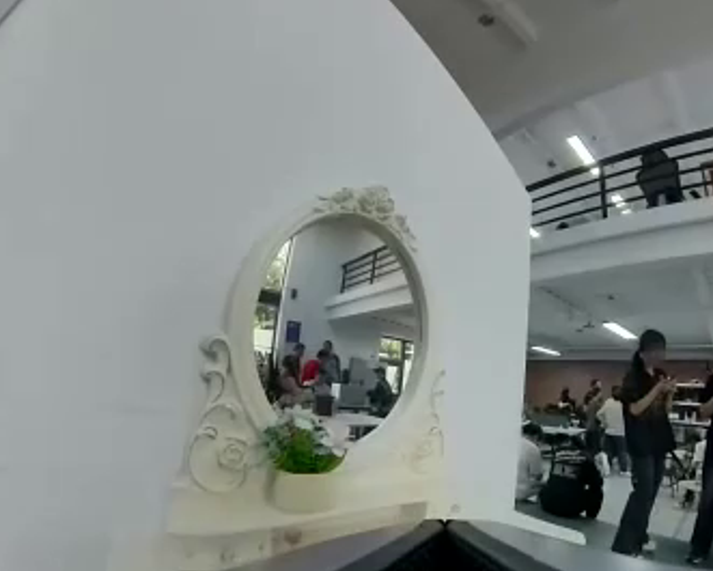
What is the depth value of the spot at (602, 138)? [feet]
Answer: 12.5 feet from the camera.
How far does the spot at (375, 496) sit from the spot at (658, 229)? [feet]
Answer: About 10.6 feet.
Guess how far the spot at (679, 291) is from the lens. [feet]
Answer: About 8.8 feet.
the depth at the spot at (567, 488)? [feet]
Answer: 6.7 feet.
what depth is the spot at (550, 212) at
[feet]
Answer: It's 11.5 feet away.
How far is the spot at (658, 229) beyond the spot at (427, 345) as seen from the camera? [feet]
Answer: Around 4.3 feet, I think.
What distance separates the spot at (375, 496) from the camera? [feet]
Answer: 2.1 feet, roughly.
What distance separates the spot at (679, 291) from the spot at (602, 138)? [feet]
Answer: My estimate is 8.2 feet.
